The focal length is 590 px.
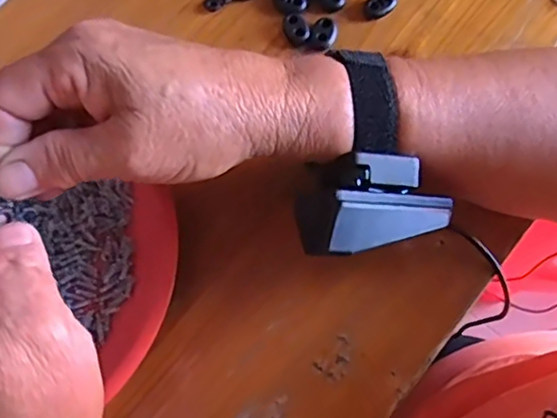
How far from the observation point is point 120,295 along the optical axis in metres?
0.320

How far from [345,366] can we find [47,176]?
17.3 centimetres

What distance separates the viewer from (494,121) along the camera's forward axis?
0.260m

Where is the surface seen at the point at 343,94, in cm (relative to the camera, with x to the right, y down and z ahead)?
(2.8, -4.9, 25.1)

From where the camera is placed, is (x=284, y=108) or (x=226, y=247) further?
(x=226, y=247)

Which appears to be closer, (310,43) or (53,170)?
(53,170)

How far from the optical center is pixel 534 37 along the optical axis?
36.1 centimetres

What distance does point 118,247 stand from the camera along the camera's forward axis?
0.330 meters

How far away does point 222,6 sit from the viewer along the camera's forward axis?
37.8cm

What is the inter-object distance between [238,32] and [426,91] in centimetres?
15.8

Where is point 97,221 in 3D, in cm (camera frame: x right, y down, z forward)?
(-10.0, 0.7, 33.4)

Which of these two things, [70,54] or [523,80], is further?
[523,80]

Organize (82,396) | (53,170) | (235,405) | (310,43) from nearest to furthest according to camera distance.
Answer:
1. (82,396)
2. (53,170)
3. (235,405)
4. (310,43)

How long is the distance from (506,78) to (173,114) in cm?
15.2

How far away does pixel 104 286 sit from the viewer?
32.4 centimetres

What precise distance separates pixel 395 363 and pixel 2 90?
22.4cm

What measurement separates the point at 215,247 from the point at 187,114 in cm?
11.5

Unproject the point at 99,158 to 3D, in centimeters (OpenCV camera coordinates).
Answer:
(-7.0, -2.0, 23.6)

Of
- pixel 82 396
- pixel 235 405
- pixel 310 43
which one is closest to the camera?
pixel 82 396

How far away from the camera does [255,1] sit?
14.84 inches

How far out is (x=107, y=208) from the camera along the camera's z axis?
1.098 feet

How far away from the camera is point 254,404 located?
0.307m

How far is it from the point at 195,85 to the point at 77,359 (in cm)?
11.2
